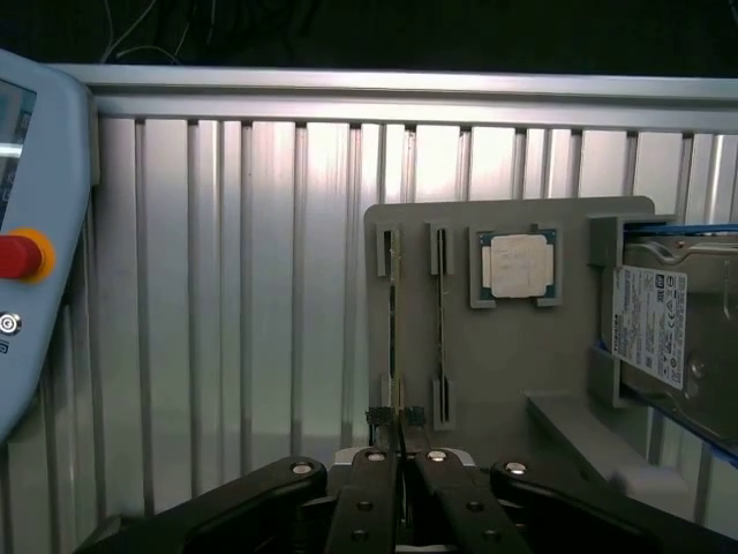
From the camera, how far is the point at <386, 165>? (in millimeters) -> 332 mm
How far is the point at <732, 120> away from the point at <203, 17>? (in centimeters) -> 119.9 cm
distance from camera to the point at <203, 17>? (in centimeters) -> 114.0 cm
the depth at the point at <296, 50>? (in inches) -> 44.5 in
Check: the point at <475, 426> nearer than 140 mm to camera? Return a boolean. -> false
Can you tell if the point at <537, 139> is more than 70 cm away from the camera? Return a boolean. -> false
